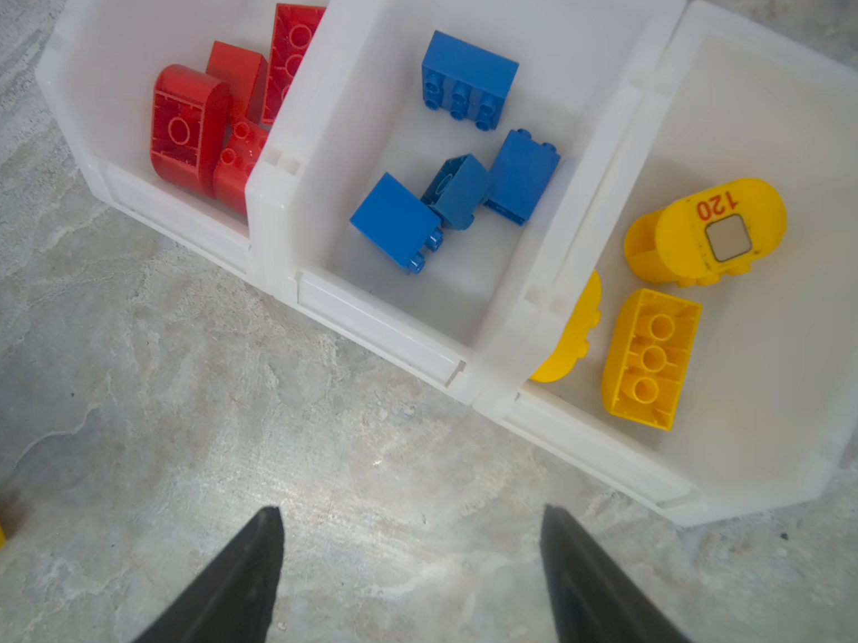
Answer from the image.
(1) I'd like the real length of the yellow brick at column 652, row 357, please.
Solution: 6.5 centimeters
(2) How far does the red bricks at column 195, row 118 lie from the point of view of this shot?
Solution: 21.2 centimeters
